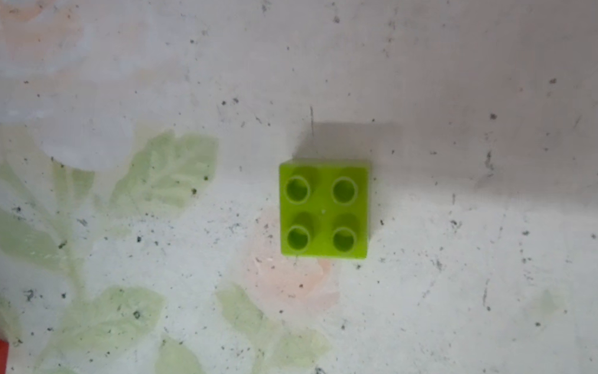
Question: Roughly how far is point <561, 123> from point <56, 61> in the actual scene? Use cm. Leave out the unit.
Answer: 20

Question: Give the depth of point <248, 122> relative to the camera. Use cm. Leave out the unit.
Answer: 16

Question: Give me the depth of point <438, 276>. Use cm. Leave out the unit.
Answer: 15

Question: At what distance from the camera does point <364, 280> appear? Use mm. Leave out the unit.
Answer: 161

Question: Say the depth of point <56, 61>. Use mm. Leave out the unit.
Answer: 177

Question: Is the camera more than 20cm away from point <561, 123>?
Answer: No.

